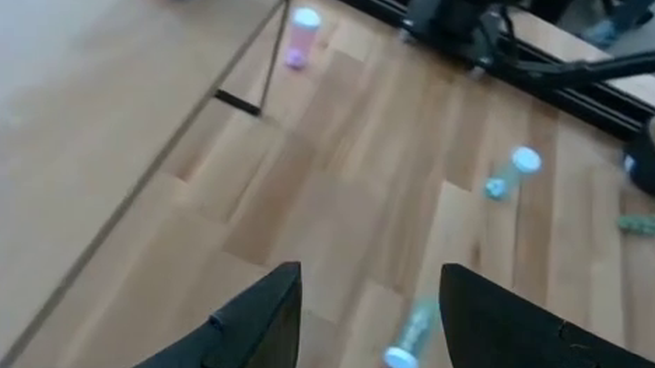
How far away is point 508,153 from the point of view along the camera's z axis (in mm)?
523

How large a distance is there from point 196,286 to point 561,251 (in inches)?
14.44

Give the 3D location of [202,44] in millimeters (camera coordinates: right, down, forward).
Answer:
(-77, -85, 283)

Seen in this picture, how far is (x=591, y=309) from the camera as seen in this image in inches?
17.20

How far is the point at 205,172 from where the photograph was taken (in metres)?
0.408

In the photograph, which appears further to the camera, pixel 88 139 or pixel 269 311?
pixel 88 139

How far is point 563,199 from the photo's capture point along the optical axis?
1.662 feet

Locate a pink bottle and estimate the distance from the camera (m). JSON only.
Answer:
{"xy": [304, 35], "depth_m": 0.472}

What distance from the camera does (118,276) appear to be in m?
0.342

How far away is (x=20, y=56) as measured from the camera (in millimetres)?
246

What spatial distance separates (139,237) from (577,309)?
41.0 cm

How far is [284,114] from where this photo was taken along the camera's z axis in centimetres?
46.7

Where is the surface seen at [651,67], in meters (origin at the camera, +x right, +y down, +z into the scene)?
(0.369, -0.132, 0.510)

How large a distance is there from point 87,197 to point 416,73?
42.8 centimetres

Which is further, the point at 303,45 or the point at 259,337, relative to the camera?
the point at 303,45

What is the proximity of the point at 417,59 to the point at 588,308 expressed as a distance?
34.1 cm

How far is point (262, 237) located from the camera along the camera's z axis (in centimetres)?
39.0

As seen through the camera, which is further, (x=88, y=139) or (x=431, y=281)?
(x=431, y=281)
